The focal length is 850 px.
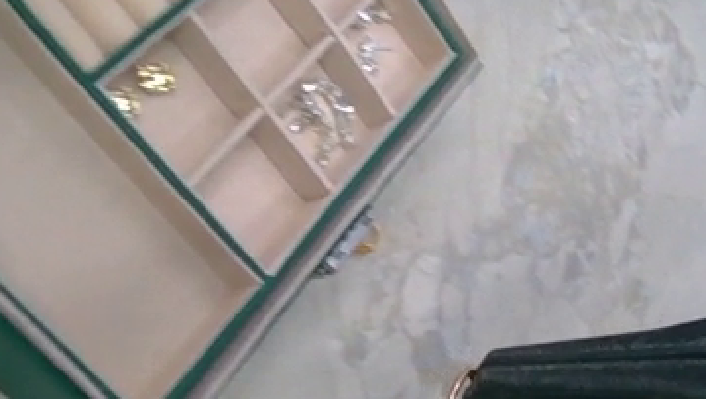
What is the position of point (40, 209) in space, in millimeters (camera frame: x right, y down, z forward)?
(-96, 4, 264)

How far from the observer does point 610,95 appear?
546 mm

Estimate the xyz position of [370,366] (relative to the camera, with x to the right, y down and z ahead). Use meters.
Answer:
(0.008, 0.077, 0.381)

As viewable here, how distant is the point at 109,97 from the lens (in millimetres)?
267

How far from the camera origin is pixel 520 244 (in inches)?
18.20

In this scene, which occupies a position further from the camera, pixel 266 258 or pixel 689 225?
pixel 689 225

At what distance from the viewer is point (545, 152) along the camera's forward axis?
492mm

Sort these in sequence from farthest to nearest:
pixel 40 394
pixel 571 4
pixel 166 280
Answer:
pixel 571 4 > pixel 166 280 > pixel 40 394

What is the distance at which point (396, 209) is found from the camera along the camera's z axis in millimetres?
410

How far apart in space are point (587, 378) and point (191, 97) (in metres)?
0.18

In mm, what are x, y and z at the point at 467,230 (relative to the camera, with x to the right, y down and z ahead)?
(59, 17, 438)

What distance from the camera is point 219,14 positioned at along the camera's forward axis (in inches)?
12.65

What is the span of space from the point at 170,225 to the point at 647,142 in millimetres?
378

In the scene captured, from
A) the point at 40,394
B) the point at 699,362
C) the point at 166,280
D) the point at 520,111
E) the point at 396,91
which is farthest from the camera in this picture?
the point at 520,111

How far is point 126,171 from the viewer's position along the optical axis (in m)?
0.28

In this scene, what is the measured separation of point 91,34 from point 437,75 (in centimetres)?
14.9

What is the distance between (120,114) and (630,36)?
0.41 m

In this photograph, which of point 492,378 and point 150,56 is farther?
point 150,56

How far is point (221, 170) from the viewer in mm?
306

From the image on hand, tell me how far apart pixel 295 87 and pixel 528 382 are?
0.18 meters

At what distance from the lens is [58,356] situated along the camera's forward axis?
0.23 m

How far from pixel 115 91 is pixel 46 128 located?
0.03 m

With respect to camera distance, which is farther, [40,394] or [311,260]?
[311,260]
